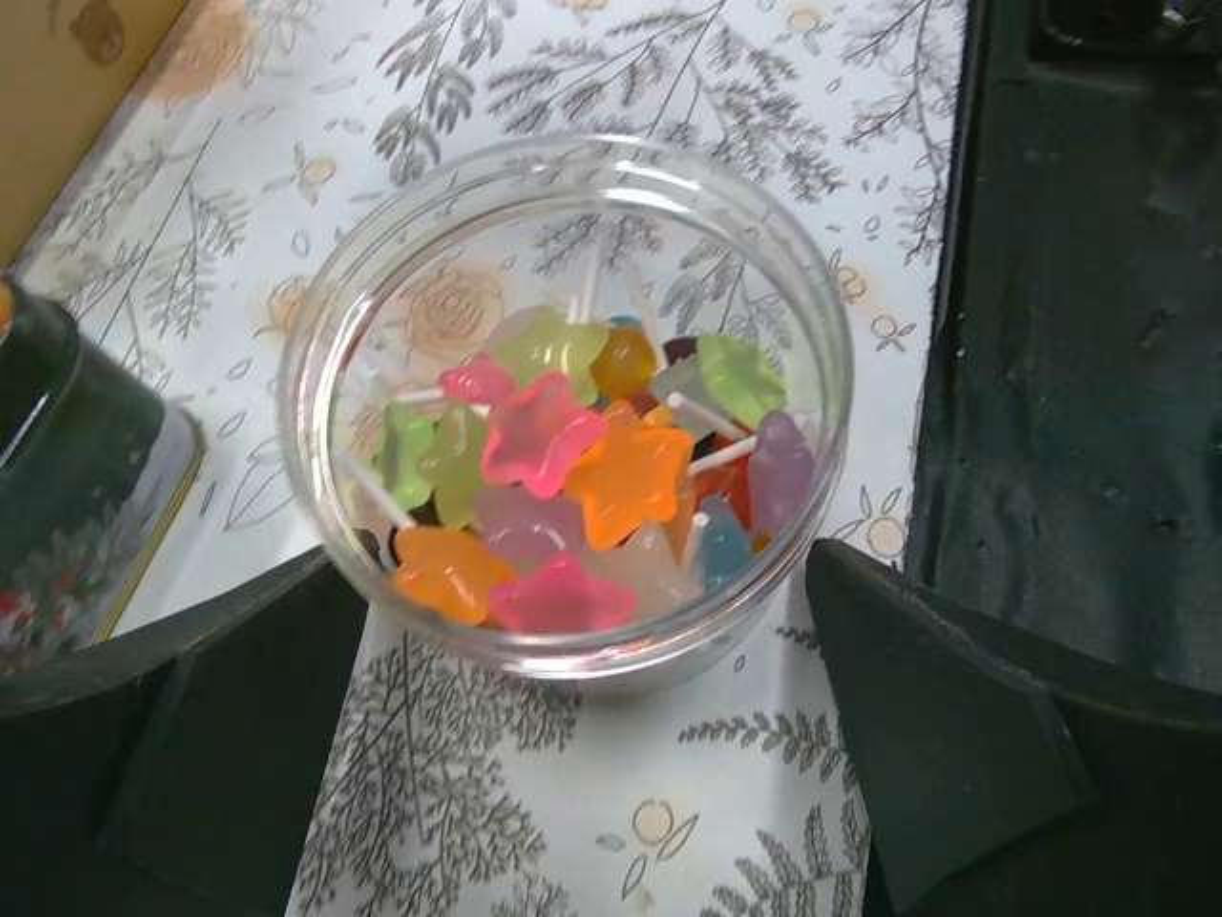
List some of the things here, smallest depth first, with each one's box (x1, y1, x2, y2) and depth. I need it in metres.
star-shaped candy lollipop: [489, 552, 636, 634], 0.112 m
star-shaped candy lollipop: [584, 523, 703, 619], 0.115 m
star-shaped candy lollipop: [393, 525, 516, 625], 0.116 m
star-shaped candy lollipop: [699, 495, 752, 592], 0.117 m
star-shaped candy lollipop: [475, 487, 584, 573], 0.118 m
star-shaped candy lollipop: [663, 476, 699, 558], 0.118 m
star-shaped candy lollipop: [563, 403, 693, 550], 0.120 m
star-shaped candy lollipop: [748, 411, 815, 537], 0.124 m
star-shaped candy lollipop: [481, 373, 607, 499], 0.124 m
star-shaped candy lollipop: [418, 405, 489, 529], 0.125 m
star-shaped candy lollipop: [374, 401, 433, 510], 0.128 m
star-shaped candy lollipop: [439, 352, 516, 405], 0.133 m
star-shaped candy lollipop: [697, 334, 787, 430], 0.135 m
star-shaped candy lollipop: [649, 359, 714, 439], 0.137 m
star-shaped candy lollipop: [493, 309, 609, 405], 0.138 m
star-shaped candy lollipop: [483, 304, 558, 353], 0.143 m
dark green tin: [0, 279, 202, 674], 0.145 m

